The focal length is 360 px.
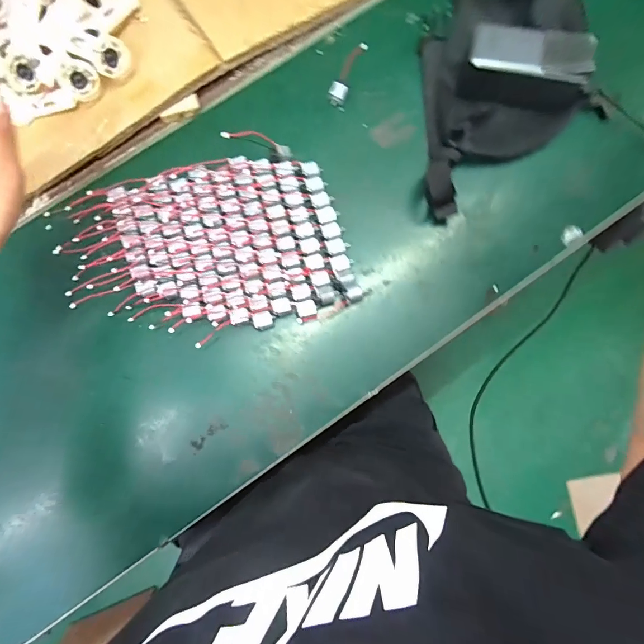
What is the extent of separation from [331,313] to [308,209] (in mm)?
124

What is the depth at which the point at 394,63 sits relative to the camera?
45.4 cm

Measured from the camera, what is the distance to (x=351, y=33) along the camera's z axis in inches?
18.11

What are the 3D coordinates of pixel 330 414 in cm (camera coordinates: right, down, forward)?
(1.0, 10.2, 39.8)

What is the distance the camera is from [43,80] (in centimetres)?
42.7

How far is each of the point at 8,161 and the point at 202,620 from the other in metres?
0.369

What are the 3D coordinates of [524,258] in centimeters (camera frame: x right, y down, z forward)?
(23.1, -7.2, 41.4)

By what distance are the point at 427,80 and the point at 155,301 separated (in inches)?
16.53

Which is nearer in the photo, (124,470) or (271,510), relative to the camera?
(271,510)

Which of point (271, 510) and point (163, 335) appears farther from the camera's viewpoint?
point (163, 335)

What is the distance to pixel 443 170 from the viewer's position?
0.379 m

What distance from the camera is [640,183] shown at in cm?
41.1

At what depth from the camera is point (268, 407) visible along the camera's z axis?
1.308 ft

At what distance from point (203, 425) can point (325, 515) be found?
15.9cm

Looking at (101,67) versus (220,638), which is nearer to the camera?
(220,638)

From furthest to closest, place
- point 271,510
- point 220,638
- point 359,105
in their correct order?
point 359,105
point 271,510
point 220,638

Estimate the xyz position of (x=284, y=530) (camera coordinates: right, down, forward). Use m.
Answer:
(-0.034, 0.189, 0.329)

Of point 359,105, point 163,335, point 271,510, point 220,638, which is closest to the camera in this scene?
point 220,638

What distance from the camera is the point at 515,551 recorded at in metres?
0.228

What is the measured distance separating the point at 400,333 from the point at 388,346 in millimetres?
20

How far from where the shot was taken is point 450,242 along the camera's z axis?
424 millimetres

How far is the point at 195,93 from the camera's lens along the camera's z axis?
1.436ft

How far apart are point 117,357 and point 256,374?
165 mm
